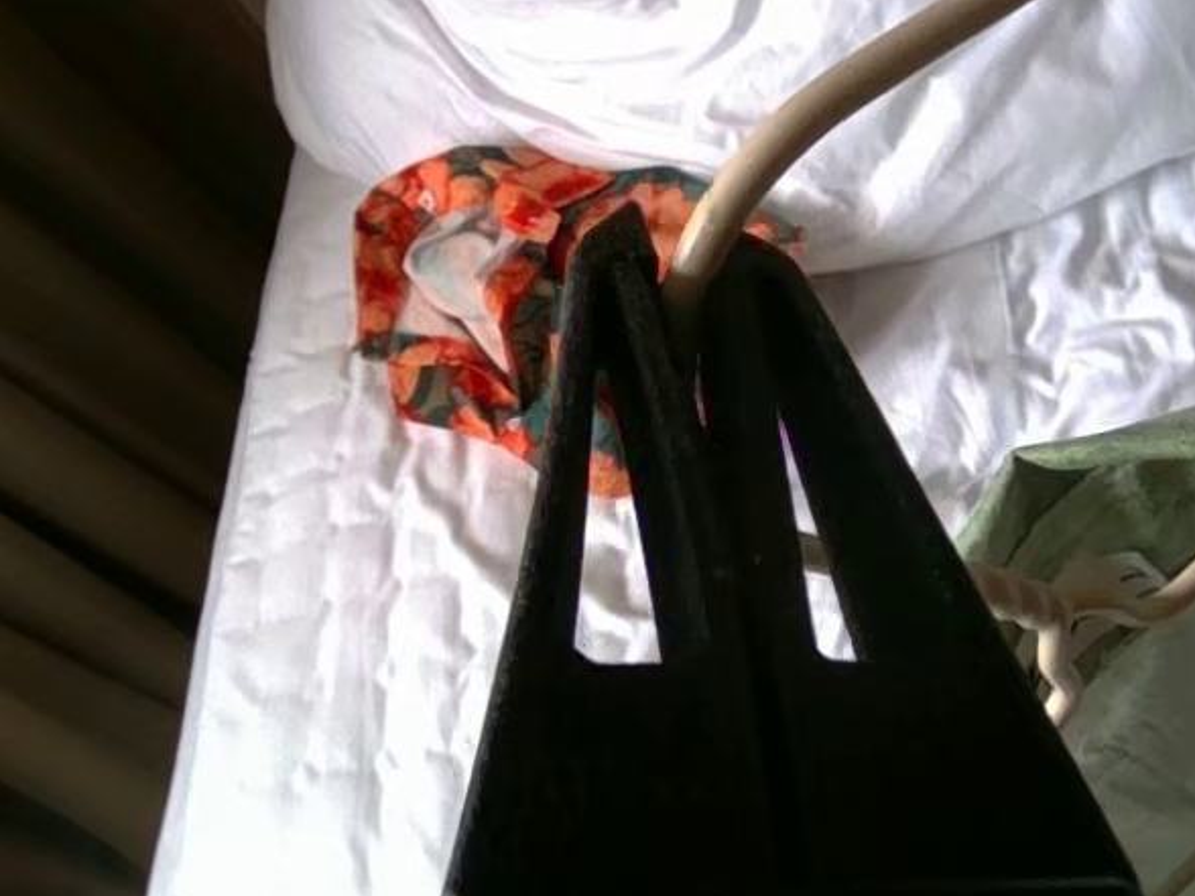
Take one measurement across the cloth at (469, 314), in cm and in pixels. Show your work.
Actual size ≈ 24.1 cm
Edges: (412, 419), (554, 159)
Size in pixels = sqrt((554 - 412)^2 + (419 - 159)^2) = 296 px
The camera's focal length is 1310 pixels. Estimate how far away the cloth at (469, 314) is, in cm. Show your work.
Depth = focal length * actual size / size in pixels = 1310 * 24.1 / 296 = 106.7 cm
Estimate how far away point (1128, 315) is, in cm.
81.9
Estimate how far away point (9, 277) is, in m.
1.723
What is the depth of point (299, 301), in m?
1.258
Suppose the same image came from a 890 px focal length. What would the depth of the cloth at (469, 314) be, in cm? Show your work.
Depth = focal length * actual size / size in pixels = 890 * 24.1 / 296 = 72.5 cm
